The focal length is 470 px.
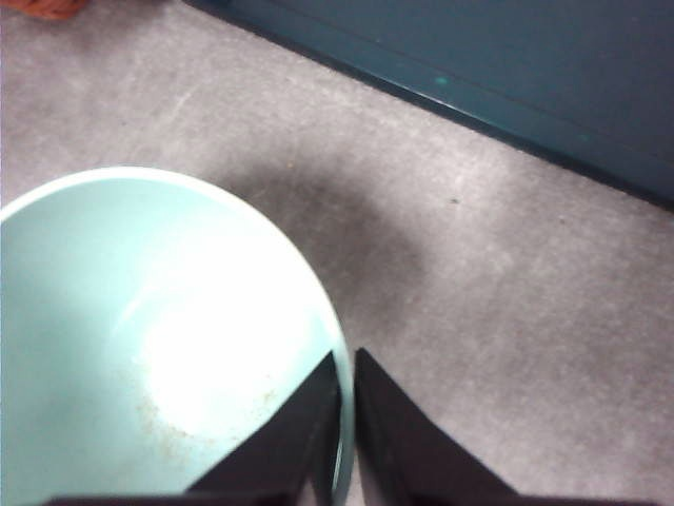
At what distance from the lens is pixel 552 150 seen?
0.497 ft

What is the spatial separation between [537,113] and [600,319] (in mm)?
68

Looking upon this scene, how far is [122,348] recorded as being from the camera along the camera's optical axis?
6.38 inches

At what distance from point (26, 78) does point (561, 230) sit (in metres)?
0.217

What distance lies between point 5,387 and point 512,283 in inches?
6.10

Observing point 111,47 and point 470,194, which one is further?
point 111,47

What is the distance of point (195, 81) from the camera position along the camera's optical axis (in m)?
0.183

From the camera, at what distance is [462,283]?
0.157 m

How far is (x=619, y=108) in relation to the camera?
0.151 meters

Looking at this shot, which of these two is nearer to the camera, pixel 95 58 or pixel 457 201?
pixel 457 201

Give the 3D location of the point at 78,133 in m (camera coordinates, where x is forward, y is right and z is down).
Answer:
(0.191, -0.107, -0.047)

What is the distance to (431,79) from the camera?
16.1cm

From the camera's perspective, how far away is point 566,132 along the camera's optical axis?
0.152m

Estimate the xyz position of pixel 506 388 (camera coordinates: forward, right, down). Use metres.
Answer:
(0.151, 0.051, 0.043)

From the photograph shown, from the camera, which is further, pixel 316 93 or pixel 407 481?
pixel 316 93

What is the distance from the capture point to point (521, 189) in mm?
157
